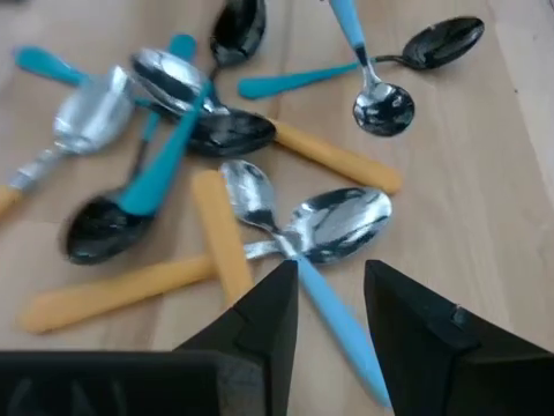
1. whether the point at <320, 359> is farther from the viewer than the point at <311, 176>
nope
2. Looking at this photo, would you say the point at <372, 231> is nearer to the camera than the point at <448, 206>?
yep
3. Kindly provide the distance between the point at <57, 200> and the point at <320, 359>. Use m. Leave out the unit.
0.170
